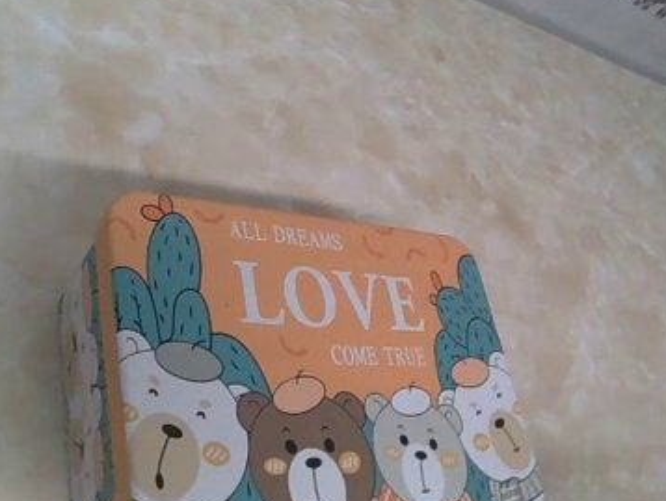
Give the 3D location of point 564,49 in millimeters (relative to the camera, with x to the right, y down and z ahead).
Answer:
(206, -178, 675)

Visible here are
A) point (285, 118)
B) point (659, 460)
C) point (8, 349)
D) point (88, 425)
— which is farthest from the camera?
point (659, 460)

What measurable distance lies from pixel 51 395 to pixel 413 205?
0.827ft

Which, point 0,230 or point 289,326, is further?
point 0,230

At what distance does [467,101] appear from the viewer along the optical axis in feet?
1.790

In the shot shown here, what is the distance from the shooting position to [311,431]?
0.814 feet

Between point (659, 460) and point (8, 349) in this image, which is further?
point (659, 460)

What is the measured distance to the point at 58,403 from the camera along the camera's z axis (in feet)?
0.912

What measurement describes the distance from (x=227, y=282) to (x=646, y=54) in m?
0.672

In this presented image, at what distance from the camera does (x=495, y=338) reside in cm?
32.4

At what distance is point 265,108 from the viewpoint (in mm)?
422

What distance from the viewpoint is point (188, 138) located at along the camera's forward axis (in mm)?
380

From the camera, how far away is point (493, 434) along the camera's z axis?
0.295 metres

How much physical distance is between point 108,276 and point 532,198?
366 millimetres

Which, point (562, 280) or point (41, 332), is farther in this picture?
point (562, 280)

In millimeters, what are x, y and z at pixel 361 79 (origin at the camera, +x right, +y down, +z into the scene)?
(18, -110, 486)

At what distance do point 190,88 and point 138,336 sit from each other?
0.669 feet

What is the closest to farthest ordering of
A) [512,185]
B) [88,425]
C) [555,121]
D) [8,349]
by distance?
1. [88,425]
2. [8,349]
3. [512,185]
4. [555,121]

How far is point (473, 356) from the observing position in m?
0.310

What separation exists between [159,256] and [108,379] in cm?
4.5

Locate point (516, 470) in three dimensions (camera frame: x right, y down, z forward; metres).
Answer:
(0.074, 0.089, 0.293)

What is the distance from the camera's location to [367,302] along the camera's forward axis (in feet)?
0.957

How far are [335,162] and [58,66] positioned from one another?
0.523 ft
